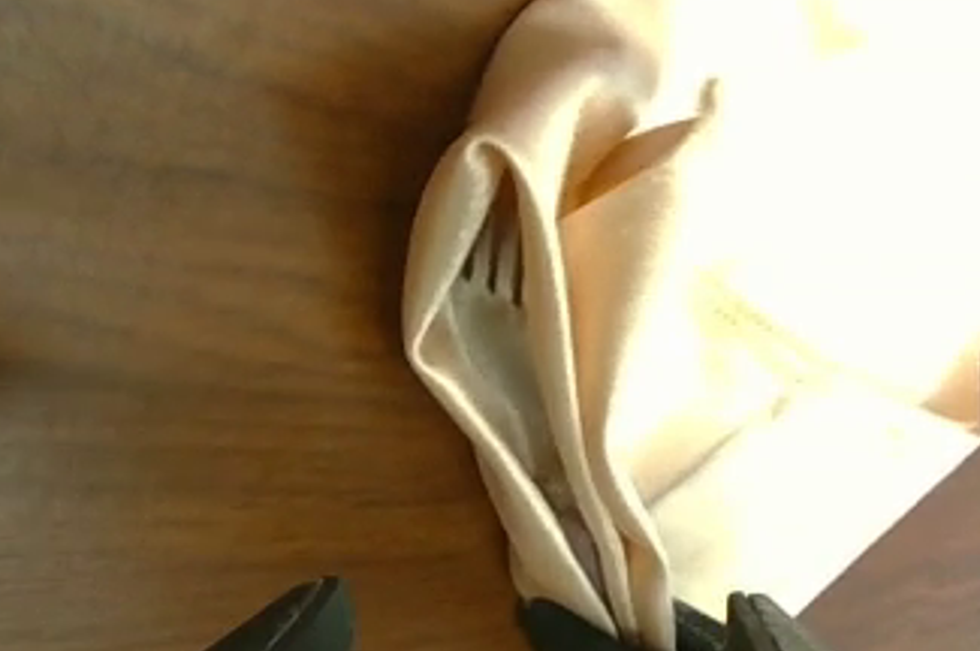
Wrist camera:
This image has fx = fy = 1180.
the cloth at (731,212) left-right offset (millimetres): 40 right
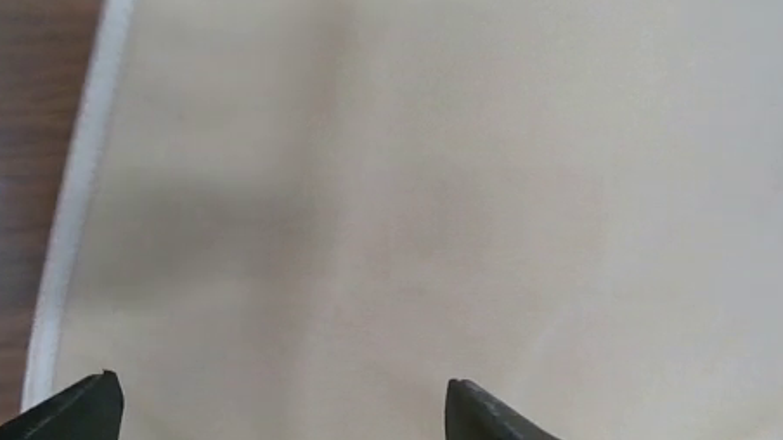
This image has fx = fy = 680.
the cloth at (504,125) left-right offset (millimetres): 70 right
